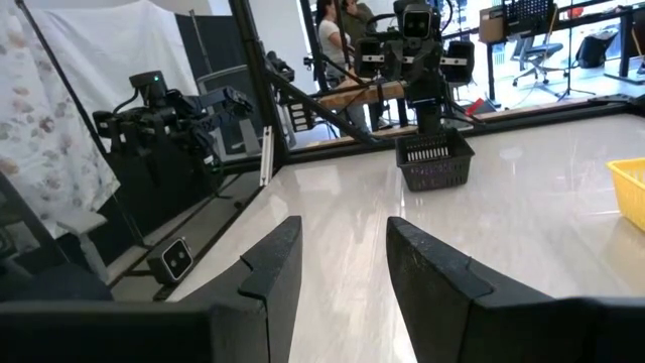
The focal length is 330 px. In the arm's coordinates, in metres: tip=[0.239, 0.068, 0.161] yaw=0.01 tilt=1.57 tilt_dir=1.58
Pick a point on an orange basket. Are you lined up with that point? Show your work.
Orange basket: pixel (628, 169)
Where the gripper would land if lowered straight down: below the picture
Offset right in the picture ≈ 0.302 m
Offset up in the picture ≈ 0.238 m
Picture right, in the arm's axes = (cos(yaw), sin(yaw)) = (cos(0.01), sin(0.01)) = (1.000, 0.010)
Picture up, in the arm's axes = (-sin(yaw), cos(yaw)) = (-0.010, 1.000)
Move = offset right * picture right + offset up * picture up = 0.302 * (1.000, 0.010) + 0.238 * (-0.010, 1.000) = (0.300, 0.241) m
Goal = tip + move = (0.239, 0.068) + (0.300, 0.241) = (0.539, 0.309) m
Length of the move = sqrt(0.300^2 + 0.241^2) = 0.385 m
Lined up (within 0.02 m)? 0.385 >= 0.02, so no
